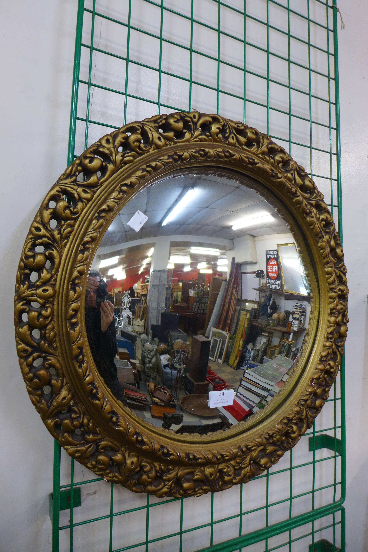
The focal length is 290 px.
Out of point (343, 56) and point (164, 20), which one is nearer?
point (164, 20)

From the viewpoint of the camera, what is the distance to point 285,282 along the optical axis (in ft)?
2.45

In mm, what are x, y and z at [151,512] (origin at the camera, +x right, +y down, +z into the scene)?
(-78, 579, 714)

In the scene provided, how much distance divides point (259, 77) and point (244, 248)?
20.6 inches

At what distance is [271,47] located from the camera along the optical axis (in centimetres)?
89

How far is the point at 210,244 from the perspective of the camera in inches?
26.1

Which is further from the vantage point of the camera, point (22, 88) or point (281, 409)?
point (281, 409)

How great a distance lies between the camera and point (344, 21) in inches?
40.3

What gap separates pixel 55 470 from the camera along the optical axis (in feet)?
1.89

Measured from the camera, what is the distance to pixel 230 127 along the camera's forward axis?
2.23 feet

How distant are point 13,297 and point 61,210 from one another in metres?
0.22

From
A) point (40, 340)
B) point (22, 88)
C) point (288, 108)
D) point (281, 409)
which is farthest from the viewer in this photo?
point (288, 108)

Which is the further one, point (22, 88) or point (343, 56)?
point (343, 56)

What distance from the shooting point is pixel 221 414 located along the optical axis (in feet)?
2.19

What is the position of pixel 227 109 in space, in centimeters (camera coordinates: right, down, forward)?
(12, -46, 82)

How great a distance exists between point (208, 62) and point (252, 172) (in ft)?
1.17

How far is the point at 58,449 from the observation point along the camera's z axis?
57cm

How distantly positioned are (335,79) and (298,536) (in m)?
1.45

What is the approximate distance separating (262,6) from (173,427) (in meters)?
1.18

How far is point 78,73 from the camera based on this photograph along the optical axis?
2.00 ft

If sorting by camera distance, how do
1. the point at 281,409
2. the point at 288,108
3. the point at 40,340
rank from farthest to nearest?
1. the point at 288,108
2. the point at 281,409
3. the point at 40,340

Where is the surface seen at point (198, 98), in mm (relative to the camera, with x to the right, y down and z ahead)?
(40, -475, 780)

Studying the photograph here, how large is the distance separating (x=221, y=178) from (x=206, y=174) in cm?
4
